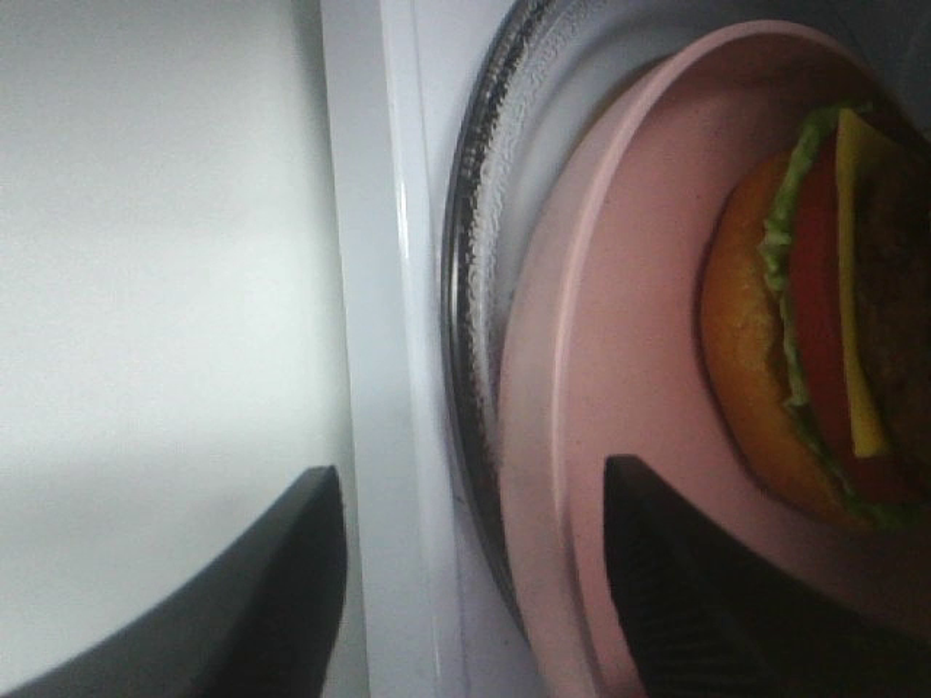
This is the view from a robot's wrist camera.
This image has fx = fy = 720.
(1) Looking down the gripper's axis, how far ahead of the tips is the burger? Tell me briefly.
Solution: Something like 0.050 metres.
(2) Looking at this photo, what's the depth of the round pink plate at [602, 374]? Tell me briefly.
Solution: Roughly 0.171 metres from the viewpoint.
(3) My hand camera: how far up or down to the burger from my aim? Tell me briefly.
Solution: Shift 0.016 metres up to line up.
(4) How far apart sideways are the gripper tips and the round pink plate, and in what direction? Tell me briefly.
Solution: For the round pink plate: 0.033 metres to the right.
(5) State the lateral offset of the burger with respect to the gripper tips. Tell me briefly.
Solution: 0.079 metres to the right, approximately.
